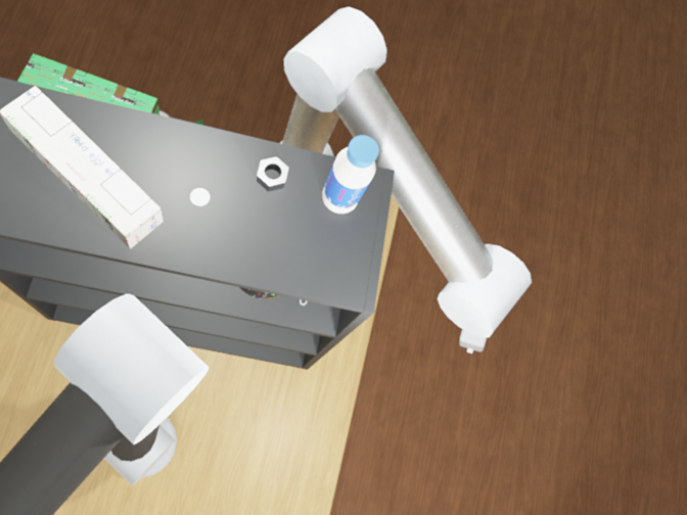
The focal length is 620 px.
the nut seen at x=275, y=167 depth value:
0.704 metres.
sensor-to-bottle seen at x=351, y=175 distance:
0.626 metres.
true distance the spot at pixel x=123, y=236 to the coin seen at x=199, y=197:
0.098 metres.
spatial distance the nut seen at x=275, y=167 to the bottle seen at x=351, y=175:
0.117 metres.
camera depth of the spot at pixel x=66, y=290:
0.947 metres.
the box seen at x=82, y=167 camera depth:
0.626 metres.
additional distance the spot at pixel x=61, y=309 beyond the coin seen at x=199, y=197:
0.415 metres.
closest to lens, the spot at pixel x=173, y=296 or the spot at pixel x=487, y=442:
The spot at pixel x=173, y=296.
